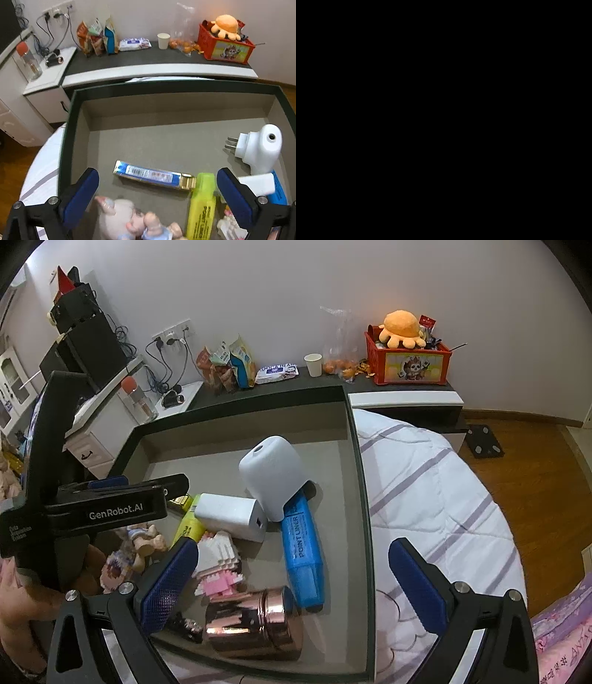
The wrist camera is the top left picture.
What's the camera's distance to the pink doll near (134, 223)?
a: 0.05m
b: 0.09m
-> b
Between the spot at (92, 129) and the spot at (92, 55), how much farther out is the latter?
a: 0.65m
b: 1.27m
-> a
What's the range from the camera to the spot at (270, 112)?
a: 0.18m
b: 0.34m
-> a
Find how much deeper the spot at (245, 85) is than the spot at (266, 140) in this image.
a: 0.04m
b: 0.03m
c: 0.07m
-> a
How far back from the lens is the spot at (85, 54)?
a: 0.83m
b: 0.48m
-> a
